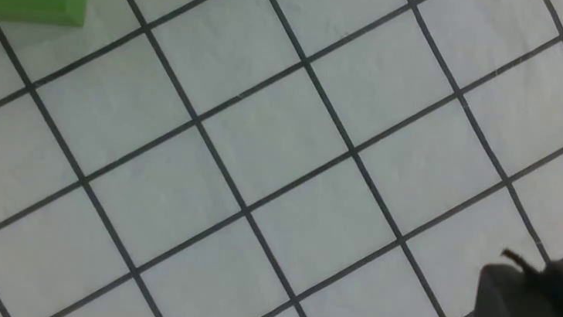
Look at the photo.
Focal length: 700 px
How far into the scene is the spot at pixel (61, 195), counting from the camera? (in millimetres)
Estimated at 257 mm.
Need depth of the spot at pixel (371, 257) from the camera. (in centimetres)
27.3 cm or so.
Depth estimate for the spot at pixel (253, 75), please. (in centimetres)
Approximately 26.6 cm.
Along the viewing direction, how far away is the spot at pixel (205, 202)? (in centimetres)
Estimated at 26.4 cm.
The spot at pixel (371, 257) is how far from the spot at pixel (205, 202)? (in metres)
They're about 0.068 m apart.
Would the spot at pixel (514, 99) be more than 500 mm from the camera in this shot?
No.
